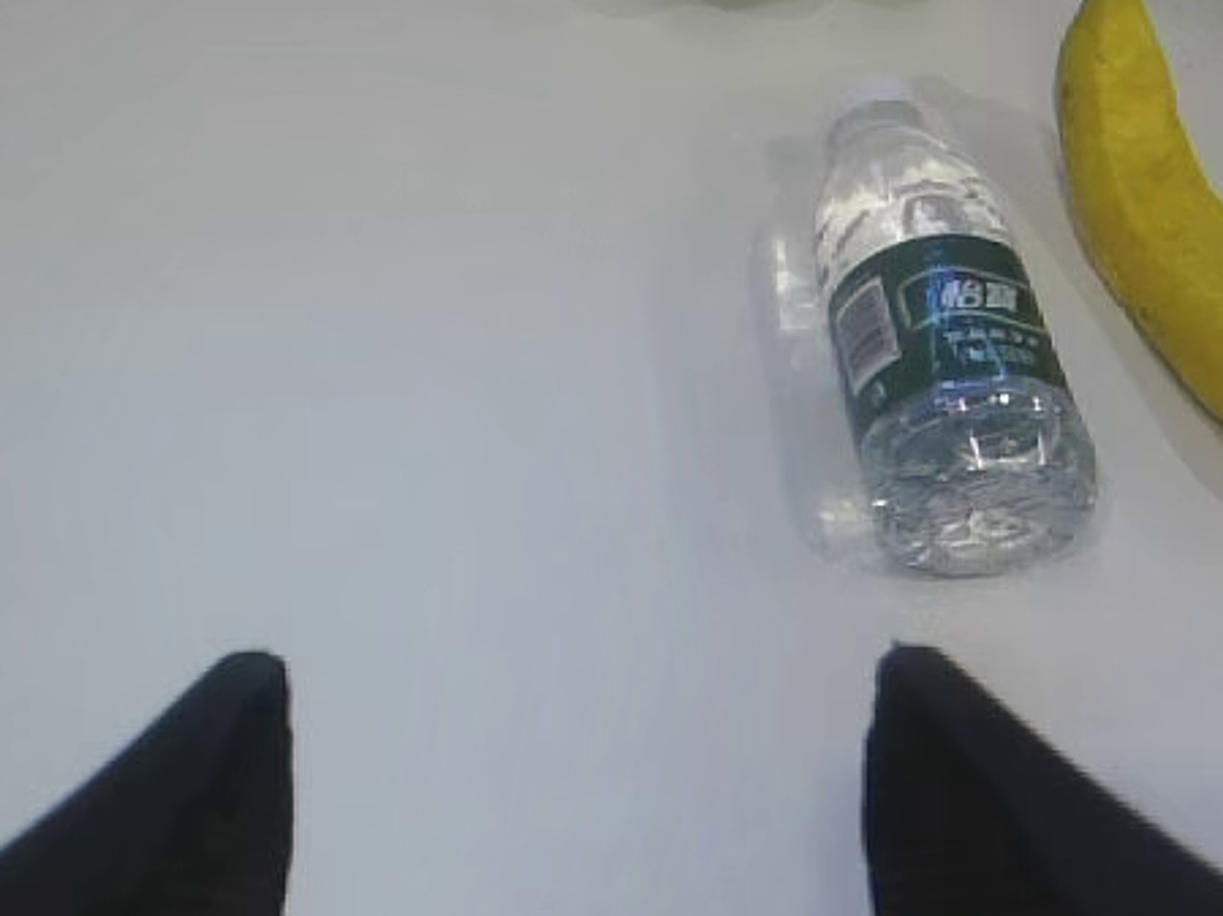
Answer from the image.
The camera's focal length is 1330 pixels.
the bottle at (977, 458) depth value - 34.5 centimeters
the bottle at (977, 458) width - 5.6 centimeters
